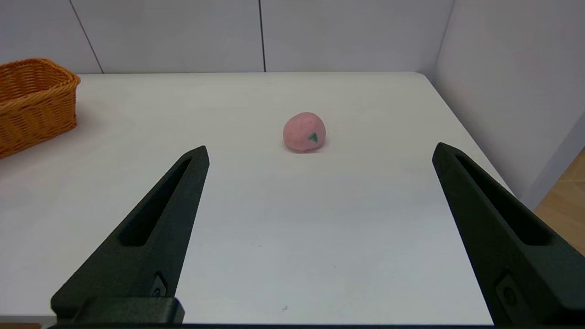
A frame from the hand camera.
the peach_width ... 0.062m
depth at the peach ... 0.409m
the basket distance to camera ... 0.425m
